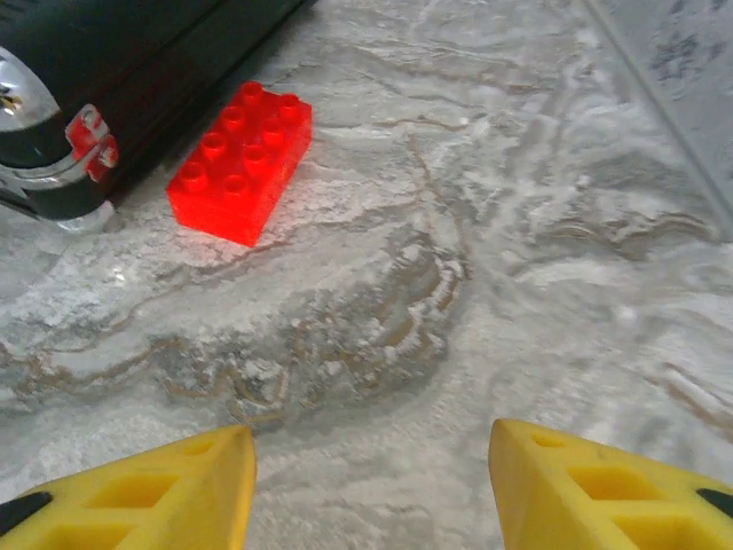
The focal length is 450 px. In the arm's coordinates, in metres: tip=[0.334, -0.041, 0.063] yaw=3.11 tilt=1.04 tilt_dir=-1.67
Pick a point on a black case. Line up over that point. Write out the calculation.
Black case: at (80, 80)
Spot straight below the gripper: (355, 482)
Gap right in the image ~ -0.080 m
Gap up in the image ~ 0.088 m
Image right, in the arm's axes = (cos(yaw), sin(yaw)) = (cos(3.11), sin(3.11)) = (-1.000, 0.032)
Image up, in the arm's axes = (-sin(yaw), cos(yaw)) = (-0.032, -1.000)
Move = gap right * image right + gap up * image up = -0.080 * (-1.000, 0.032) + 0.088 * (-0.032, -1.000) = (0.077, -0.091) m
New position = tip + move = (0.334, -0.041) + (0.077, -0.091) = (0.411, -0.132) m
Distance to move = sqrt(0.077**2 + (-0.091)**2) = 0.119 m
Lined up before moving (within 0.02 m)? 0.119 >= 0.02, so no
